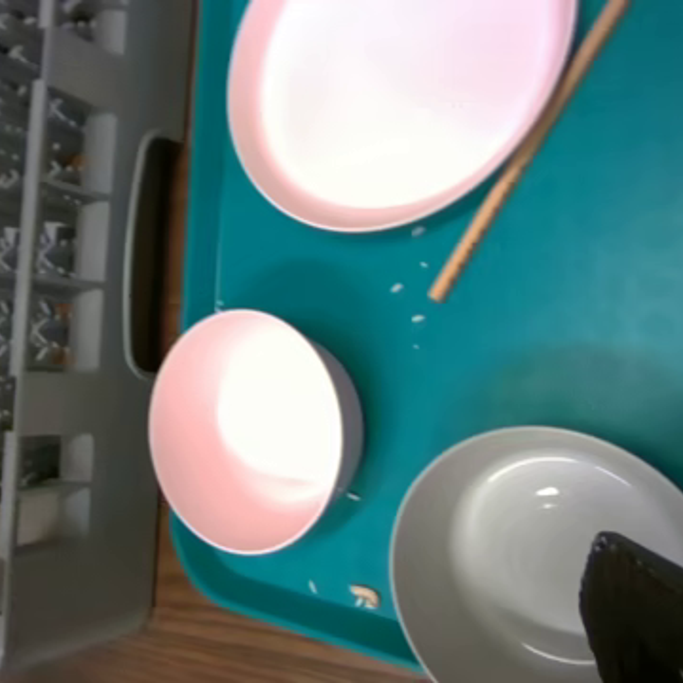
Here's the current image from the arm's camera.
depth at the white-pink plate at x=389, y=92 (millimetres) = 321
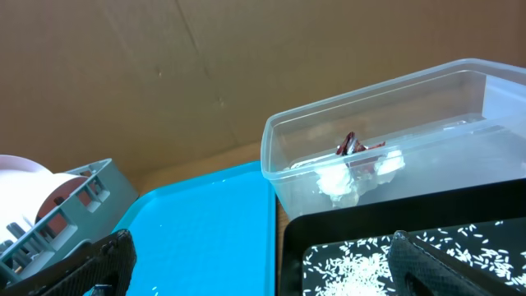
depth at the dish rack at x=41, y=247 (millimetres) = 388
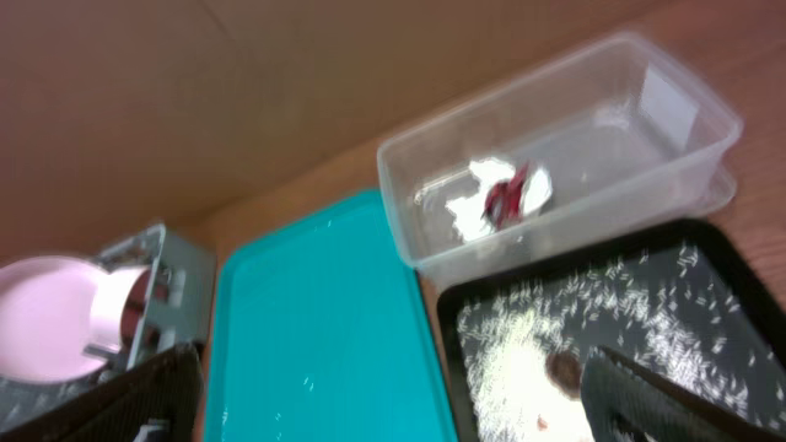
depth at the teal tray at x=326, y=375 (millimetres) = 469
